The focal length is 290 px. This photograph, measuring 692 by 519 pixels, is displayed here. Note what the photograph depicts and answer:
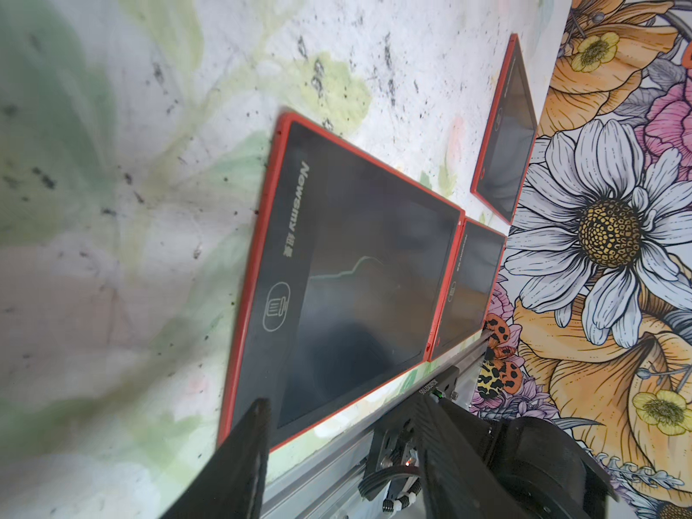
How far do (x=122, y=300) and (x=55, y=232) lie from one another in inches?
0.92

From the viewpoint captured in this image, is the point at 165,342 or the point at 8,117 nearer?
the point at 8,117

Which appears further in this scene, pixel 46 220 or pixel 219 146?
pixel 219 146

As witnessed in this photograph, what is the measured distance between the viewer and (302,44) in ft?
0.353

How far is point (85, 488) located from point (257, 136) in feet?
0.385

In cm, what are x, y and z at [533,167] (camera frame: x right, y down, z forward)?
(35.2, -16.3, 54.0)

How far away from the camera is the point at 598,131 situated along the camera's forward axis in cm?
48.4

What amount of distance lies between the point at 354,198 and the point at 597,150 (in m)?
0.557

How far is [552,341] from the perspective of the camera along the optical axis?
0.519 m

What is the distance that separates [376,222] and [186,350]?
0.368 feet

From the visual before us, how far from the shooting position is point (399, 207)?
0.606 ft

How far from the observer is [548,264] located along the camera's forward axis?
524 mm

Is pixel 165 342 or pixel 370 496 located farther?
pixel 370 496

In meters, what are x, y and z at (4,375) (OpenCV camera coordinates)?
(-0.082, 0.026, 0.070)

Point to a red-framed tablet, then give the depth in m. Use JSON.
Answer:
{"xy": [345, 293], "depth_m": 0.164}

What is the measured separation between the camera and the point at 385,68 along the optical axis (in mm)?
146

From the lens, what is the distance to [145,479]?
0.104 m

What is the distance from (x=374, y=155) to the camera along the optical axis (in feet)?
0.516
